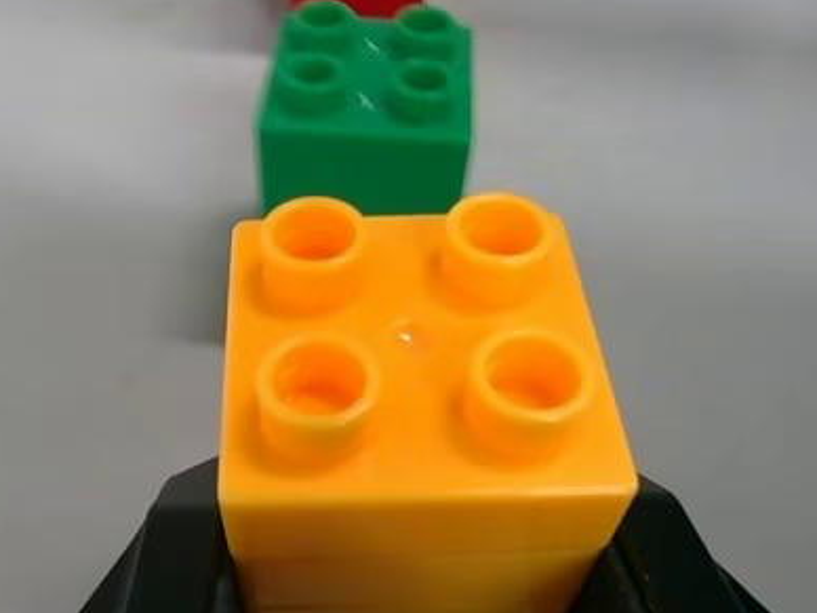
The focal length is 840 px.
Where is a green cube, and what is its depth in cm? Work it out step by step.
Position in the image: (365, 110)
Endpoints: (262, 103), (471, 112)
Size in pixels = sqrt((471 - 262)^2 + (112 - 103)^2) = 209 px
Real size: about 3.1 cm
Distance = focal length * real size / size in pixels = 840 * 3.1 / 209 = 12.5 cm
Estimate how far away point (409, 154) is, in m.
0.122
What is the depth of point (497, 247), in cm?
8.4
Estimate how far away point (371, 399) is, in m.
0.068
